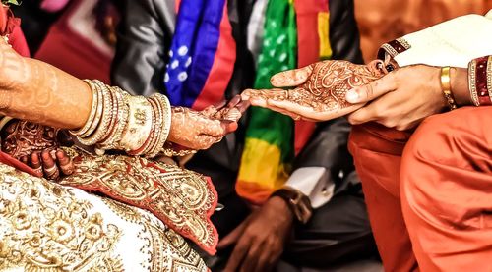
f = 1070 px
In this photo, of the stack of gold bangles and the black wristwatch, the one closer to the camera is the stack of gold bangles.
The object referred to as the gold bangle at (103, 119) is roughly 0.06 m long.
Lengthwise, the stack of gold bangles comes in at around 0.09 m.
